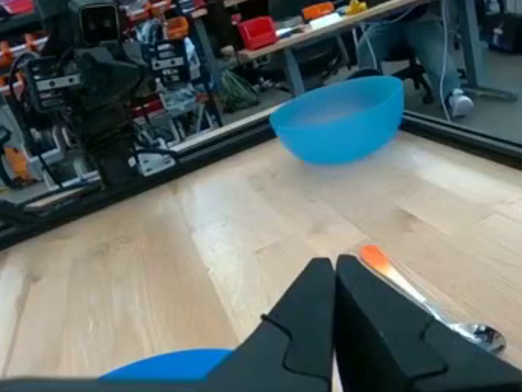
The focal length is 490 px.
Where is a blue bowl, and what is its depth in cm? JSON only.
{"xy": [351, 121], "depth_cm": 54.9}
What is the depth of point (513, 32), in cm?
344.8
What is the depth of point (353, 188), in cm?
53.0
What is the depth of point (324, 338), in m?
0.068
